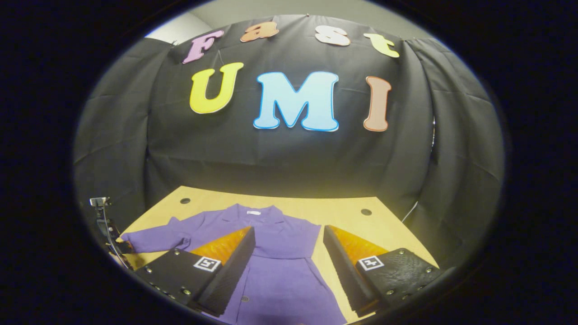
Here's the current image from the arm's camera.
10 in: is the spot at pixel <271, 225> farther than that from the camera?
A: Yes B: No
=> A: Yes
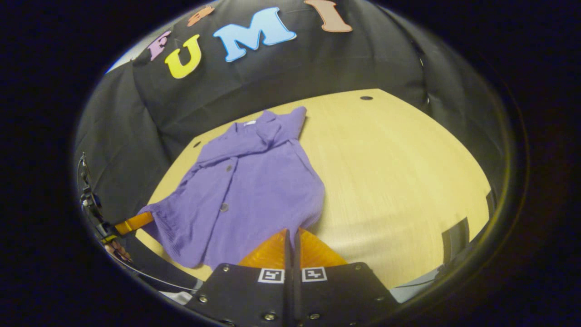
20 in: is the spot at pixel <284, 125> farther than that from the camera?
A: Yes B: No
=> B: No
